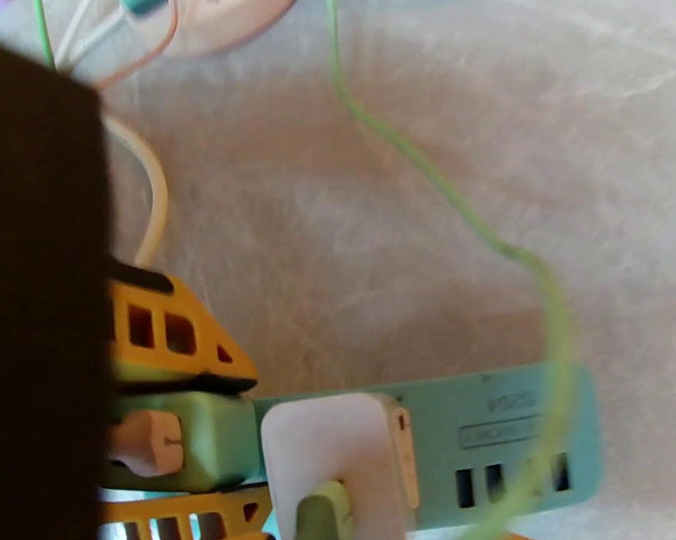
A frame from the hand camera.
Is the camera more than 9.9 inches away from the white boxy plug located at (x=334, y=454)? Answer yes or no.
Answer:
no
Find the distance between the white boxy plug located at (x=334, y=454) and the point at (x=521, y=57). Report lengths in inches. Roughly is fine.
Answer:
8 inches
How far back from the lens is the point at (x=236, y=407) (inches)? Roughly is fine.
Answer:
5 inches
Not the pixel distance, the real one: how far is the point at (x=201, y=184) from the point at (x=637, y=455) (inches)? Roughly is fine.
Answer:
8 inches
Depth of the point at (x=556, y=118) from the viewer (inches)? Roughly is fine.
Answer:
8 inches
Is it the case that the point at (x=637, y=455) is closer to the camera than the point at (x=506, y=185)? Answer yes or no.
Answer:
yes
Is distance camera to the point at (x=317, y=235) smaller than 5.2 inches? Answer yes or no.
Answer:
no
Give me the range from the camera to the point at (x=201, y=184). Report lengths in inches. Roughly is fine.
Answer:
9 inches
